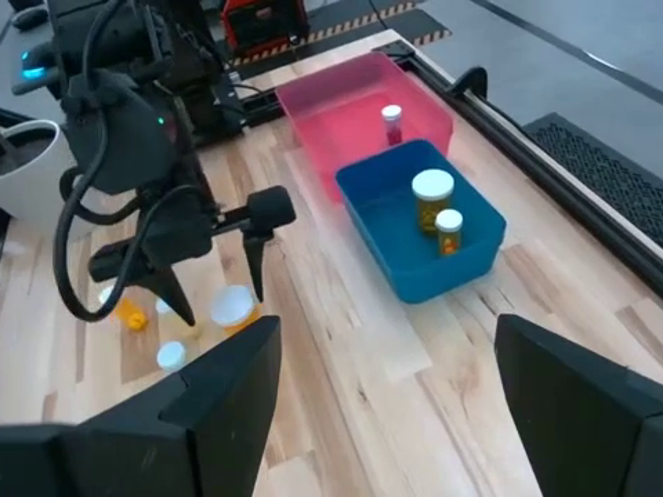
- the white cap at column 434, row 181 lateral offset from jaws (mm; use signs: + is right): 94
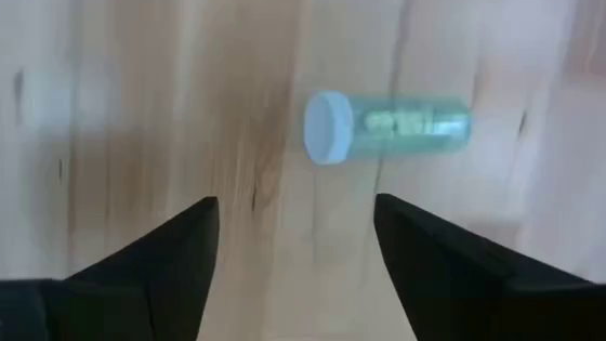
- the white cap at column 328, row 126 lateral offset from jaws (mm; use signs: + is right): 15
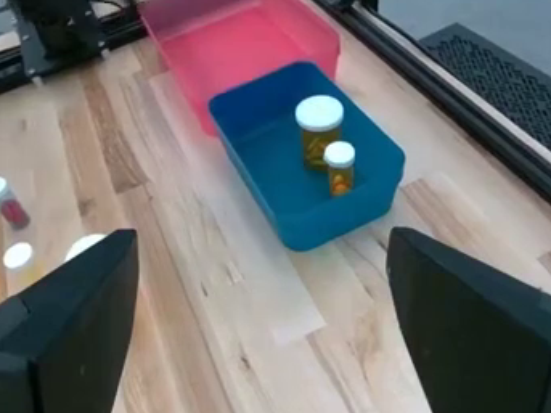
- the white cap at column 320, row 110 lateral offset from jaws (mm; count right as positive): 99
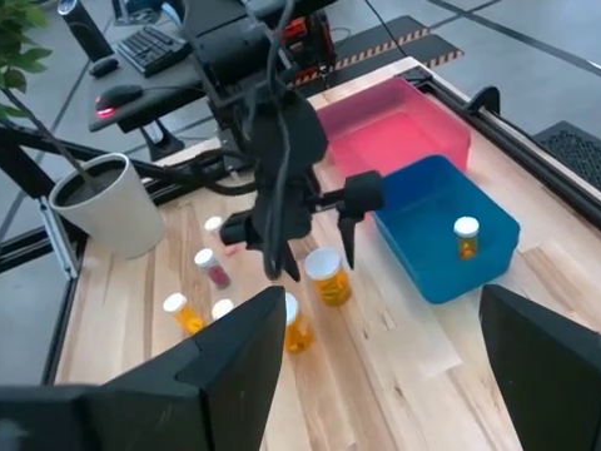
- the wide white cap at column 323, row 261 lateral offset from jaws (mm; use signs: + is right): -32
